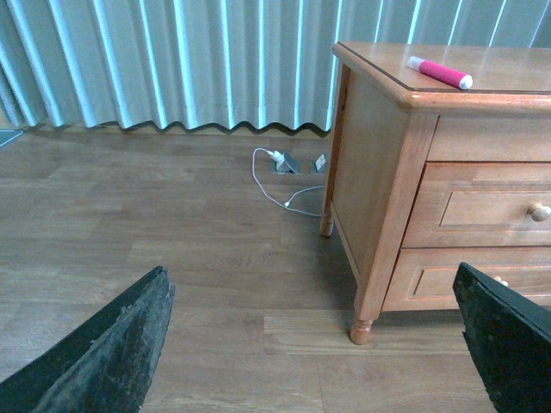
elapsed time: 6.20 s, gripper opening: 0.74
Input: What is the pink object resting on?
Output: The pink object is on top of the wooden cabinet.
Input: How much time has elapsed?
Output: 6.20 s
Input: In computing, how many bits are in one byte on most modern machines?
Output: Eight bits
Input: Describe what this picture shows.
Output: A robot gripper's dark fingers frame a room with a wood floor, a wooden cabinet with a pink and white marker-like object on it, a white cable on the floor and a pale blue curtain behind.
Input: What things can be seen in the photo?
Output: Cabinet, marker, curtain, cable, floor, gripper fingers
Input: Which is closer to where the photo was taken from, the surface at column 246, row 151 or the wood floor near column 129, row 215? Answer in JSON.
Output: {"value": "wood floor near column 129, row 215"}
